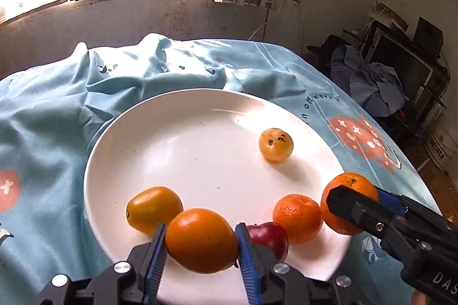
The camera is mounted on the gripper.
Question: If the camera's far clipping plane were pulled steadily inward, which of the spotted yellow fruit at (275, 144) or the yellow-orange fruit at (154, 210) would get clipped first?
Answer: the spotted yellow fruit

Question: If I tell someone standing where the camera is to look left of the spotted yellow fruit at (275, 144) to find the yellow-orange fruit at (154, 210), is that correct advice?
Answer: yes

Question: Is the yellow-orange fruit at (154, 210) less or more of a hazard to an arm working on the left side of the view than to one on the right?
Answer: more

Question: If the two objects were slid sideways until they lined up along the camera's line of sight, which would block the other from view, the yellow-orange fruit at (154, 210) or the spotted yellow fruit at (275, 144)?
Answer: the yellow-orange fruit

